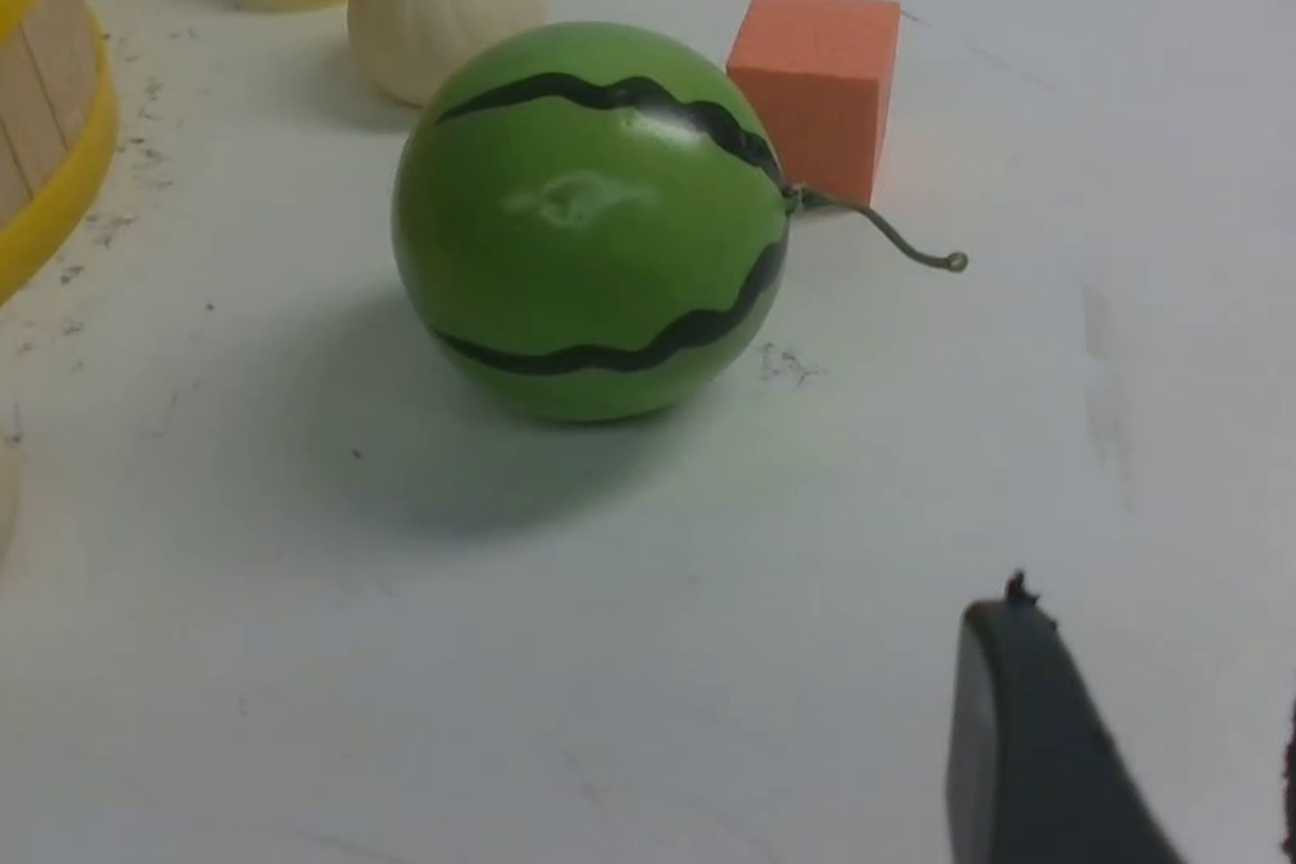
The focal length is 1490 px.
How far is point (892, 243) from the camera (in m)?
0.329
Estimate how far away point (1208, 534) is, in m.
0.266
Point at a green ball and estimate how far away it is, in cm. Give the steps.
Location: (592, 206)
Opposite edges: (472, 61), (709, 378)
Apparent size = √((709 - 472)² + (378 - 61)²) = 396 px
Actual size ≈ 7.1 cm
Distance = focal length × actual size / apparent size = 1490 × 7.1 / 396 = 26.7 cm
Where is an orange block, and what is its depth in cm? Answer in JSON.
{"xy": [810, 66], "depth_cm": 31.7}
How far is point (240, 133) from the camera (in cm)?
37.9
